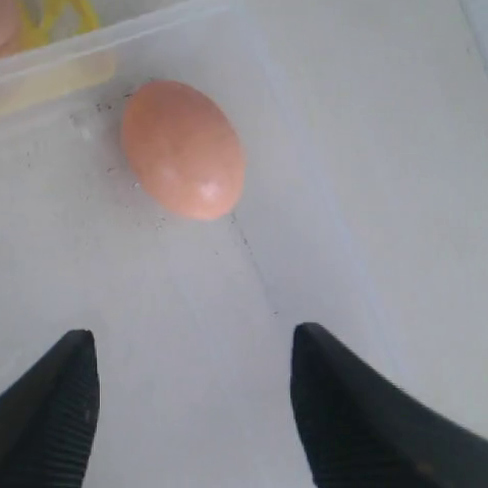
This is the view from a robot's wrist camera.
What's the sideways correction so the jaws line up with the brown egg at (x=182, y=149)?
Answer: Left 0.2 cm.
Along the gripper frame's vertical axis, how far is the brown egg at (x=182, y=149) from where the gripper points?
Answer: Up 3.7 cm.
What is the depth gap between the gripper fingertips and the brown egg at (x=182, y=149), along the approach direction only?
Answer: 7.1 cm.
